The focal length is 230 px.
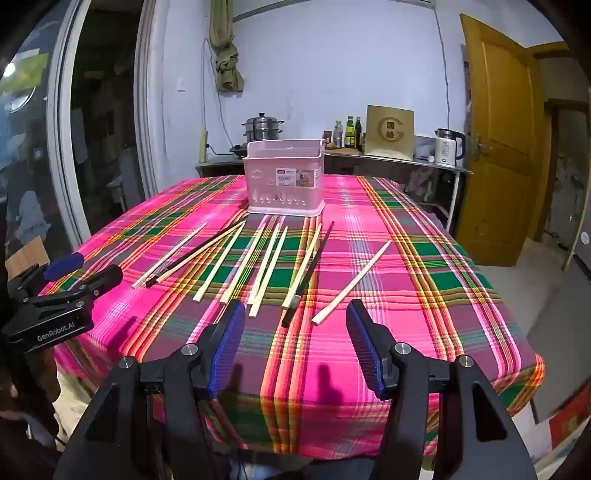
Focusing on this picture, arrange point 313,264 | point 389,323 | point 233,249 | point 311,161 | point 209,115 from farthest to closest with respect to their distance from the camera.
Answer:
point 209,115
point 311,161
point 233,249
point 313,264
point 389,323

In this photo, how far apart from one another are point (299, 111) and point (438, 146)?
1061mm

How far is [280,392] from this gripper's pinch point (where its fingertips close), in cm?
6.9

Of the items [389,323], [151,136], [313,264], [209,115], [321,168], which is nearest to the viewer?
[389,323]

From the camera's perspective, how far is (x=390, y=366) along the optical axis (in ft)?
0.223

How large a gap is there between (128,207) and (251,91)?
1534mm

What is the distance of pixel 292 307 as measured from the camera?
0.213m

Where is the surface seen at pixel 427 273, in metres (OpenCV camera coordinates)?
(0.168, 0.032, 0.250)

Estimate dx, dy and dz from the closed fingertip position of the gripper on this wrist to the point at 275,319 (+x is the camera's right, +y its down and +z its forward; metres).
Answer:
(-0.018, 0.030, 0.074)

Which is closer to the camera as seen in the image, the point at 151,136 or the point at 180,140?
the point at 151,136

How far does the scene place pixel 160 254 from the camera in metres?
0.313

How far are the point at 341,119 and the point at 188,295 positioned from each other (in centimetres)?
171.3

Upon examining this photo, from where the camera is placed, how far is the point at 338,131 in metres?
1.536

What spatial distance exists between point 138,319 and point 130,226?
0.336 m

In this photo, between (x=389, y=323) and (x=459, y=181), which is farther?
(x=459, y=181)

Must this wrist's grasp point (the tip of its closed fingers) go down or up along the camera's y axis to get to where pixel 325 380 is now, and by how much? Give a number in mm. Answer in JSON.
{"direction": "down", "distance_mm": 61}

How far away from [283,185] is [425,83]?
5.679 ft

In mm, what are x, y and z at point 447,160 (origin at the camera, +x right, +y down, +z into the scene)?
(925, -531, 1070)

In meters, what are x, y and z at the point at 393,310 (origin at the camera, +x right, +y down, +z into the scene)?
(0.097, 0.061, 0.203)

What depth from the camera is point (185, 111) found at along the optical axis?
1.174m

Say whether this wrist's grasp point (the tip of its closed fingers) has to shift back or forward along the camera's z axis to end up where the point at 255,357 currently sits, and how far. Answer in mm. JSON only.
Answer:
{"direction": "forward", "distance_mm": 37}

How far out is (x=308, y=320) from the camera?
0.201 m

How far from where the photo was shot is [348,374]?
14.9 cm

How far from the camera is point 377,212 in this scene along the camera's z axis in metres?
0.428

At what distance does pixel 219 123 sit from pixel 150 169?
0.700 meters

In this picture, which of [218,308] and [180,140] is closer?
[218,308]

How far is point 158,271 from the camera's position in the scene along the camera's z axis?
0.271m
